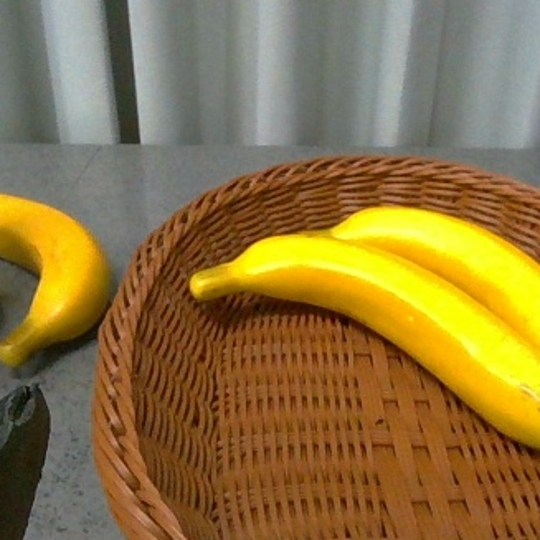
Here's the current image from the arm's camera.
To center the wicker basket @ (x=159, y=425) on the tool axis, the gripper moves 0.040 m left and 0.120 m down.
